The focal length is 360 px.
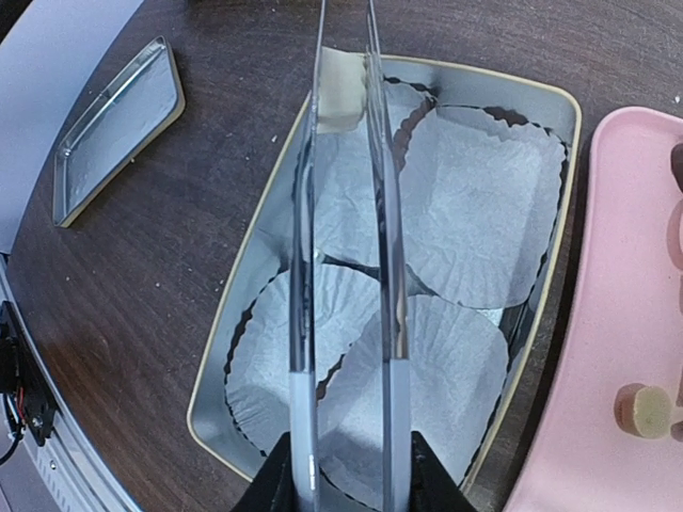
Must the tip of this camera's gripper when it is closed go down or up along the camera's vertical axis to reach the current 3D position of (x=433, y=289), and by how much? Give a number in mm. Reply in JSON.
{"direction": "up", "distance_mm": 39}

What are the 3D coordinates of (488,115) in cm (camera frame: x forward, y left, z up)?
(15.3, -6.6, 6.4)

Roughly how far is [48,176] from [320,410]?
1.455ft

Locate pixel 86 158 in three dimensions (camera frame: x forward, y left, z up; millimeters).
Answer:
(302, 271, 99)

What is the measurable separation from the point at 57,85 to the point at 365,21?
42.0 centimetres

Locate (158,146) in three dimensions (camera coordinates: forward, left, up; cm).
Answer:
(25.8, 15.3, 8.7)

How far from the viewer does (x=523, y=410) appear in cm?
14.0

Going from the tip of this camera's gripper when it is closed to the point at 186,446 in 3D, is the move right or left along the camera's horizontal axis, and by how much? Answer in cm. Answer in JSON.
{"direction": "left", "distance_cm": 10.4}

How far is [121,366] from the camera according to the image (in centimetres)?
22.6

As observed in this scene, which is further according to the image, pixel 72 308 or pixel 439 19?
pixel 72 308

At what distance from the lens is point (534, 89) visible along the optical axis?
0.396 ft

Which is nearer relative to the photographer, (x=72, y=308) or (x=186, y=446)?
(x=186, y=446)

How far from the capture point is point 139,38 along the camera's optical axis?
1.078 ft

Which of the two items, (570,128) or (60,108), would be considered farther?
(60,108)

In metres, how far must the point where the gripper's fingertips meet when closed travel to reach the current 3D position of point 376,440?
0.07

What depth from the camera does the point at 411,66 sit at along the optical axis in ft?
0.48

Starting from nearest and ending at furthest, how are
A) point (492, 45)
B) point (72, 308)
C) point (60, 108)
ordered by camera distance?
1. point (492, 45)
2. point (72, 308)
3. point (60, 108)

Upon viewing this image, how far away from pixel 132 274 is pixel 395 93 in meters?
0.22

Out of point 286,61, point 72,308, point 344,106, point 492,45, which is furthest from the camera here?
point 72,308

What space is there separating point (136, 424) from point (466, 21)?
1.164ft

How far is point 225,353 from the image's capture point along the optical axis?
157mm

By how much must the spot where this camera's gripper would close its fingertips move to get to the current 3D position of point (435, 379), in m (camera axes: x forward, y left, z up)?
(0.059, -0.038, -0.001)

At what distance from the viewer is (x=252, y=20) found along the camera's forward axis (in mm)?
257

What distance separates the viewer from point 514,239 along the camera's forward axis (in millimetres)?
152

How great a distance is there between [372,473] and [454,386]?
0.06 metres

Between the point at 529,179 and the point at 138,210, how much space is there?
0.878 ft

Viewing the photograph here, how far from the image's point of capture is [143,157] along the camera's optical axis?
263mm
